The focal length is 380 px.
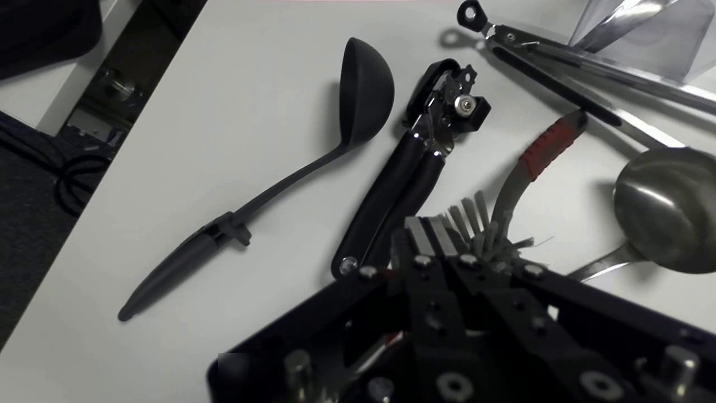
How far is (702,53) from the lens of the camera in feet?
1.037

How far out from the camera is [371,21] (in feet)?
1.229

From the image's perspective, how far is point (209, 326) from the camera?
1.101ft

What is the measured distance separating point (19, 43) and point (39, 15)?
0.033 m

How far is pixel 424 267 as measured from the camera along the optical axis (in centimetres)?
12.0

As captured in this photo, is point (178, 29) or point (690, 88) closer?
point (690, 88)

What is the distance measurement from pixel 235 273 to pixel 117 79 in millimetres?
295

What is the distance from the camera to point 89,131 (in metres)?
0.831

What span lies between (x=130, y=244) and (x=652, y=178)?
1.445ft

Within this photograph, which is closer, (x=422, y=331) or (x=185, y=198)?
(x=422, y=331)

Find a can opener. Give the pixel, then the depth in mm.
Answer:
(395, 174), 303 mm

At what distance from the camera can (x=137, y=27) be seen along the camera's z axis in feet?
1.538

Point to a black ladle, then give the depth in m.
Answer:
[299,175], 0.326 m

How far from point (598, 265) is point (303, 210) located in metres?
0.246

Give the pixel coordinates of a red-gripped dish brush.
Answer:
(512,190)

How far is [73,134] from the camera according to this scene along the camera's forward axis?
82.4cm

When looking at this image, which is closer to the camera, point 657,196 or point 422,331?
point 422,331

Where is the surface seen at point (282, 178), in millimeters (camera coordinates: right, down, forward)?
(-65, -21, 354)

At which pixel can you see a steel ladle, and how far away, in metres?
[671,209], 0.278 metres

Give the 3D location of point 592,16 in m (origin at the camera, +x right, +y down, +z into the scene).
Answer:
(0.214, -0.165, 0.342)

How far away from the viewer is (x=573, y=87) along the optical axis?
32.0 cm
